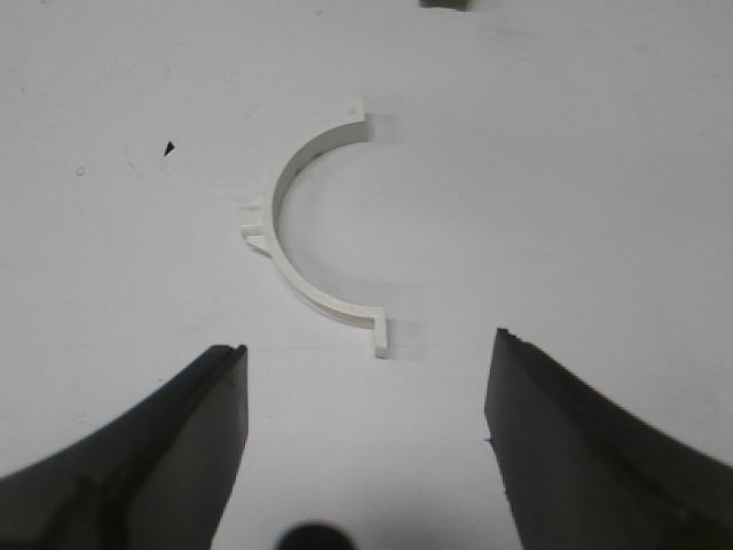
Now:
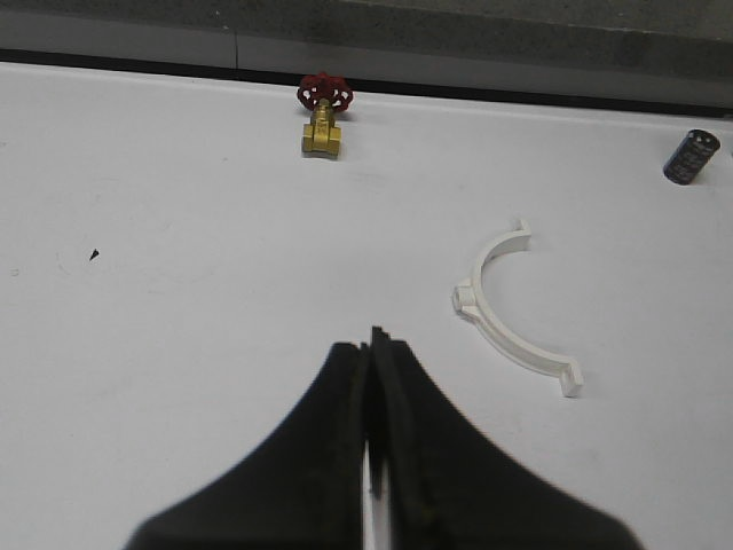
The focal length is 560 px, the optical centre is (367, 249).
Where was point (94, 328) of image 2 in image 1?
[174, 244]
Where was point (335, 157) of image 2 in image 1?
[463, 6]
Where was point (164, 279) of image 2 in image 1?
[251, 181]
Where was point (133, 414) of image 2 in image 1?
hidden
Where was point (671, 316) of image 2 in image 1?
out of view
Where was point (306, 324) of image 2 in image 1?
[426, 247]
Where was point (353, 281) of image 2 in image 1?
[487, 188]
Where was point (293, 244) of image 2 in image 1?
[409, 135]
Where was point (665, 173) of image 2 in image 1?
out of view
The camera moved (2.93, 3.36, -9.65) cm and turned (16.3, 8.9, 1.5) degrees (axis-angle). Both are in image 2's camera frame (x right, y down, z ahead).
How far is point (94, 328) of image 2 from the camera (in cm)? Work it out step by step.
In image 1: (174, 244)
Lens distortion: small
Corrected for the turn = (174, 244) rotated by (-16.3, -8.9, -1.5) degrees = (61, 420)
Shift in y = 420 - 328 = 92 px
Pixels from centre = 420 - 249 = 171 px
Depth = (focal length × move down - pixels from centre × move ahead) / shift = (560 × 3.36 - 171 × (-9.65)) / 92 = (1881.6 - (-1650.15)) / 92 = 3531.75 / 92 = 38.4 cm
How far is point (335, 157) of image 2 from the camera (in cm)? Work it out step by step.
In image 1: (463, 6)
Lens distortion: small
Corrected for the turn = (463, 6) rotated by (-16.3, -8.9, -1.5) degrees = (367, 180)
Shift in x = 367 - 335 = 32 px
Pixels from centre = 367 - 367 = 0 px
Depth = (focal length × move right - pixels from centre × move ahead) / shift = (560 × 2.93 - 0 × (-9.65)) / 32 = (1640.8 - 0) / 32 = 1640.8 / 32 = 51.3 cm
